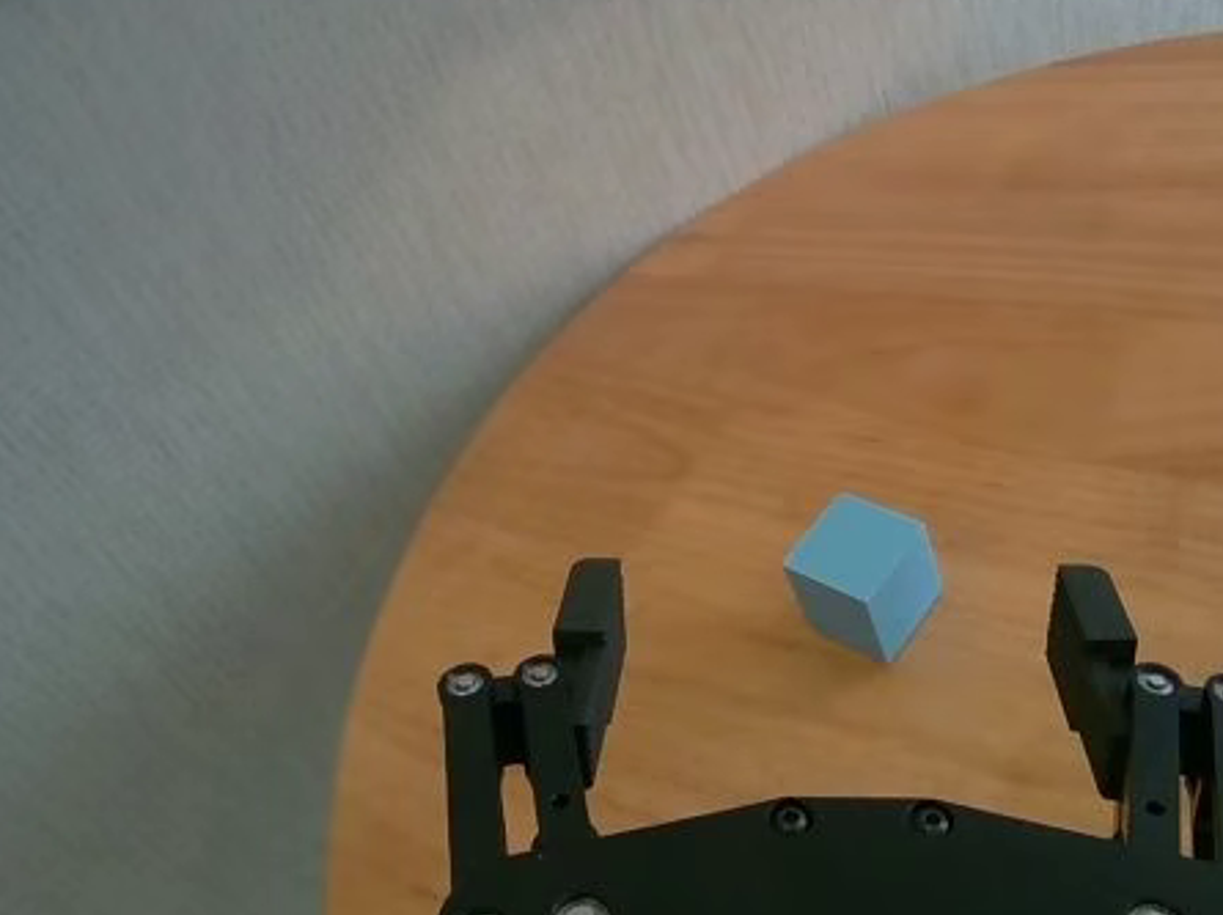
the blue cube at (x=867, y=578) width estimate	42 mm
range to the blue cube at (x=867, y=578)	295 mm
